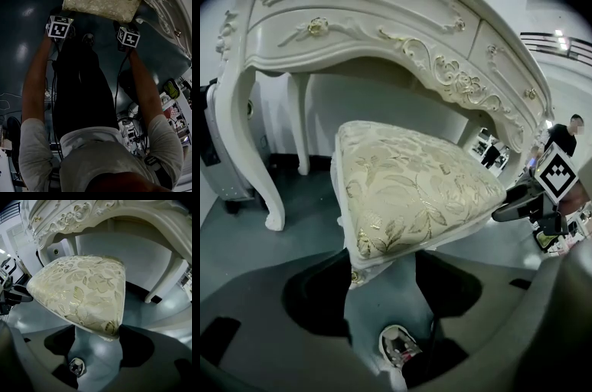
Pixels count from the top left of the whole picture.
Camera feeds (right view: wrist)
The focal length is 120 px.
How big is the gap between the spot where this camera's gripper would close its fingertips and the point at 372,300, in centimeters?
39.8

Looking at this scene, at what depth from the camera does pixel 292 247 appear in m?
0.332

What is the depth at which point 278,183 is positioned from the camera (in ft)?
1.516

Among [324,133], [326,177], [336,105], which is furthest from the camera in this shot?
[326,177]

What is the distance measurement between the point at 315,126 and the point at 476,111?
841mm

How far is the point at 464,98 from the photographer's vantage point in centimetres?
17.5

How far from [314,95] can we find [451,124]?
75.8 cm

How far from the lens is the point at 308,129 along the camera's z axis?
458mm

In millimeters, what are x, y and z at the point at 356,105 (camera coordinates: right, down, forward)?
(-182, -439, 448)

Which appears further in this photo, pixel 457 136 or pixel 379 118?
pixel 457 136

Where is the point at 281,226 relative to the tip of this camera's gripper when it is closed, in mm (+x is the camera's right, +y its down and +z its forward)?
(-451, 76, 217)

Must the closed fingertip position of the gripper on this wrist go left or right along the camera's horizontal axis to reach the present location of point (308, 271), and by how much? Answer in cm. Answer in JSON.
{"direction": "left", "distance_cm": 4.0}

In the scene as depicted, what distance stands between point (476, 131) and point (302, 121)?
91.4cm

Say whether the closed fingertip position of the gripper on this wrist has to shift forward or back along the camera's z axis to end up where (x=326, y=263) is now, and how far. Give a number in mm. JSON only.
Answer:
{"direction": "back", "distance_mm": 58}

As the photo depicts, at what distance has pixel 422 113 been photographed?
54.2cm

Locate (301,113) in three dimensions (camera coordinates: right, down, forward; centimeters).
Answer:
(-40.2, -36.4, 33.7)

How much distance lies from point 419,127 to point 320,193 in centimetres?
66.5

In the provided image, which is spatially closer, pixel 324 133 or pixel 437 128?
pixel 324 133

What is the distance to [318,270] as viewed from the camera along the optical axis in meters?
0.045

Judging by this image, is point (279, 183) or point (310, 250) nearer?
point (310, 250)

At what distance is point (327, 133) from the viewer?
0.508 m

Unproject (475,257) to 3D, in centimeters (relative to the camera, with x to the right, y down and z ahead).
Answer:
(50.1, 37.9, 59.9)

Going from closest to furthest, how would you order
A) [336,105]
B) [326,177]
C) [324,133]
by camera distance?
[336,105] < [324,133] < [326,177]

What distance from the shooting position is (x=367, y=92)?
0.416 meters

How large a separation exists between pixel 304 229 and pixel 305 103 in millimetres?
594

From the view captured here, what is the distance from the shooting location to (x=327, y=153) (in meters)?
0.587

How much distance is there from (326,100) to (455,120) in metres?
0.720
